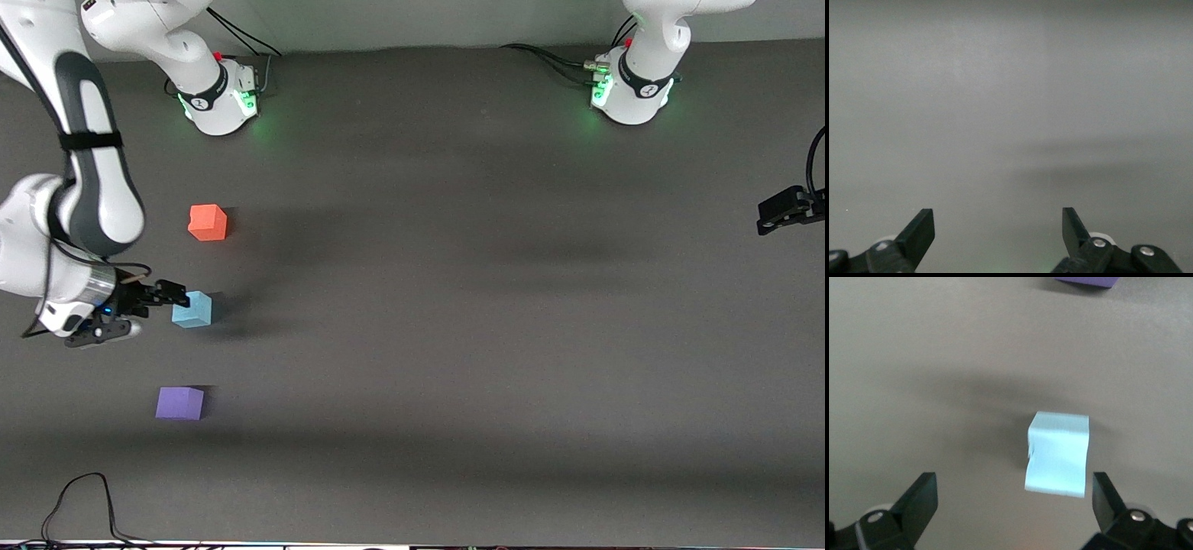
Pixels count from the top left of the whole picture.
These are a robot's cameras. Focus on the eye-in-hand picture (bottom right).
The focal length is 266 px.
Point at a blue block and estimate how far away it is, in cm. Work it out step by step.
Location: (1059, 454)
Edges: (1028, 451), (1087, 456)
Apparent size = sqrt((1087 - 1028)^2 + (456 - 451)^2) = 59 px
True size ≈ 5.5 cm
Distance = focal length * true size / apparent size = 266 * 5.5 / 59 = 24.8 cm
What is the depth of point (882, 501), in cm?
37.5
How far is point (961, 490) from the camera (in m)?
0.35
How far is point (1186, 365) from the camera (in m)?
0.27
